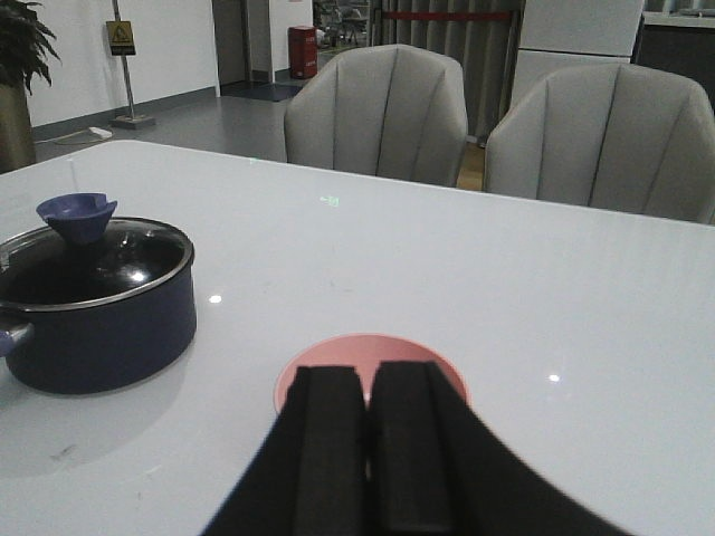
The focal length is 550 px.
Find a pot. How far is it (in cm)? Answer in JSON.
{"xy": [97, 309], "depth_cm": 41.3}
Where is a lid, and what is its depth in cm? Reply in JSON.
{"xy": [48, 273], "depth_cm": 44.2}
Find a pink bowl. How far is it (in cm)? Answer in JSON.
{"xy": [361, 351], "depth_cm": 43.6}
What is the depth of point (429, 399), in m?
0.097
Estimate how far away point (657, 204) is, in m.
1.117
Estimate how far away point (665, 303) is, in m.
0.599
